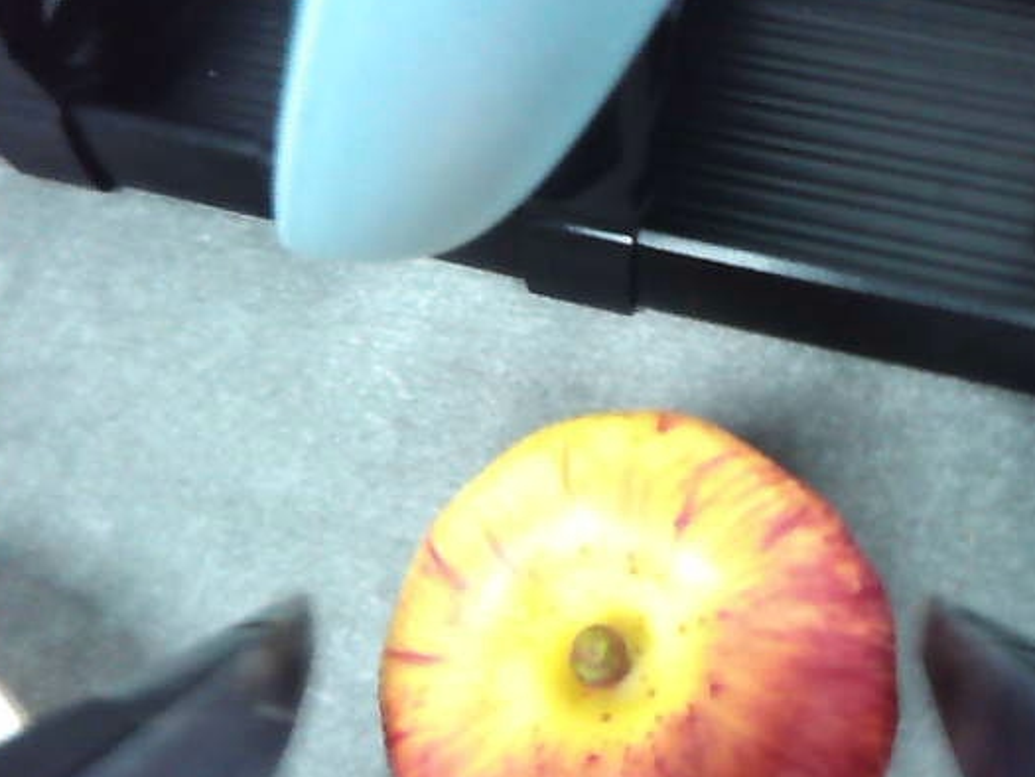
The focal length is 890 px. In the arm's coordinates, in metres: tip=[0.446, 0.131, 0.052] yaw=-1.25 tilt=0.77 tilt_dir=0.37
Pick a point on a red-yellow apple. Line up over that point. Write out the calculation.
Red-yellow apple: pixel (637, 653)
Spot straight below the gripper: (622, 616)
Error right in the picture ≈ 0.003 m
Error up in the picture ≈ -0.009 m
Picture right, in the arm's axes = (cos(yaw), sin(yaw)) = (cos(-1.25), sin(-1.25)) = (0.315, -0.949)
Picture up, in the arm's axes = (-sin(yaw), cos(yaw)) = (0.949, 0.315)
Move = error right × picture right + error up × picture up = 0.003 × (0.315, -0.949) + (-0.009) × (0.949, 0.315) = (-0.008, -0.006) m
Target = tip + move = (0.446, 0.131) + (-0.008, -0.006) = (0.438, 0.125) m
Length of the move = √((-0.008)² + (-0.006)²) = 0.010 m
Lined up to begin with (within 0.02 m)? 0.010 < 0.02, so yes
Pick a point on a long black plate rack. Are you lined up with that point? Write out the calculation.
Long black plate rack: pixel (864, 192)
Spot straight below the gripper: (622, 616)
Error right in the picture ≈ 0.051 m
Error up in the picture ≈ 0.095 m
Picture right, in the arm's axes = (cos(yaw), sin(yaw)) = (cos(-1.25), sin(-1.25)) = (0.315, -0.949)
Picture up, in the arm's axes = (-sin(yaw), cos(yaw)) = (0.949, 0.315)
Move = error right × picture right + error up × picture up = 0.051 × (0.315, -0.949) + 0.095 × (0.949, 0.315) = (0.106, -0.018) m
Target = tip + move = (0.446, 0.131) + (0.106, -0.018) = (0.552, 0.113) m
Length of the move = √(0.106² + (-0.018)²) = 0.108 m
Lined up (within 0.02 m)? 0.108 ≥ 0.02, so no
